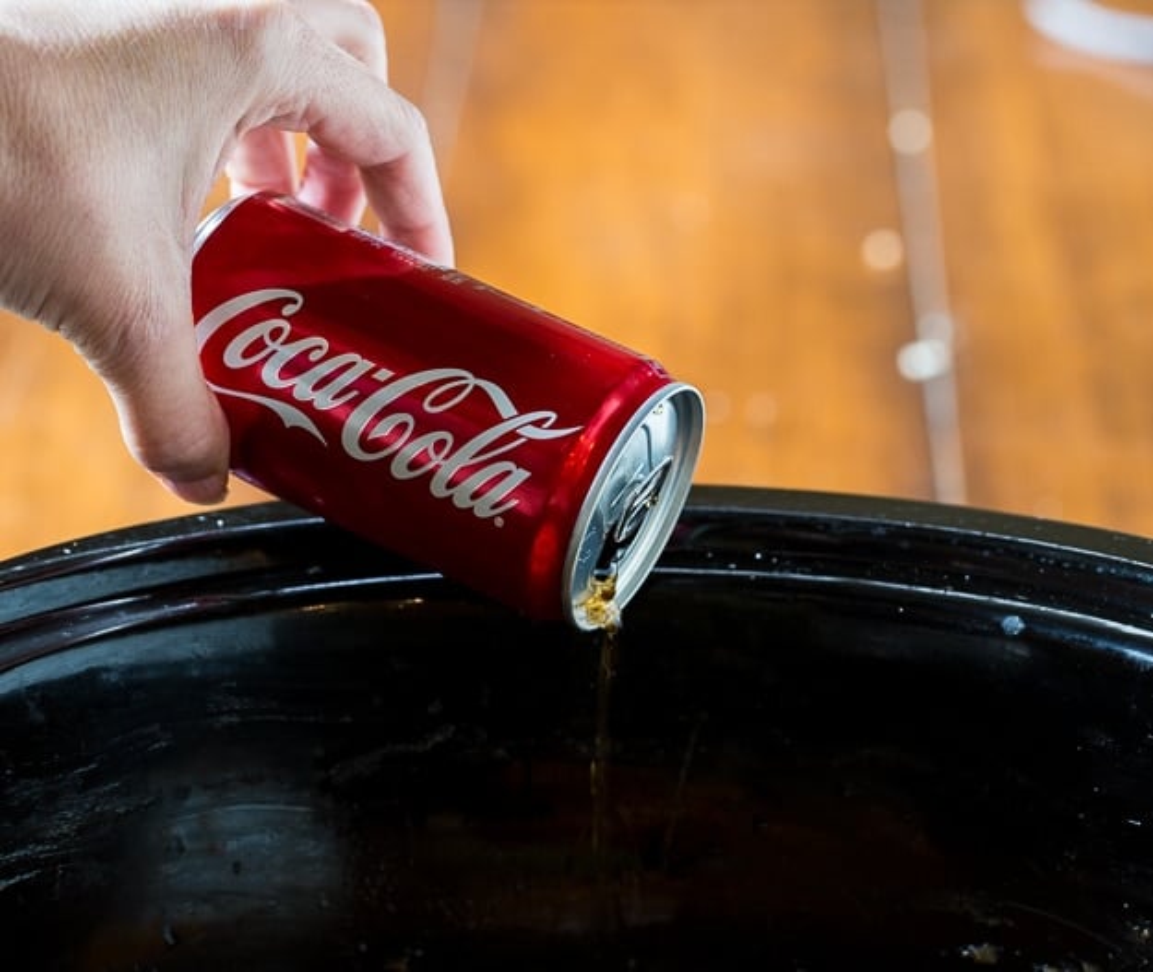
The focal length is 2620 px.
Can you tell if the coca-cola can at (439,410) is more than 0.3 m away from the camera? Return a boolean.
True
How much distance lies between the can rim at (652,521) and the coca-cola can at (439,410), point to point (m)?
0.055 m.
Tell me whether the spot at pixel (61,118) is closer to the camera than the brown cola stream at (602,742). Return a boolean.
True
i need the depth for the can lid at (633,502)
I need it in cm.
50.3 cm.
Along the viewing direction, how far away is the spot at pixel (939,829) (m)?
0.528 m.
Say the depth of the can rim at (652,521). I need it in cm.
51.4 cm.
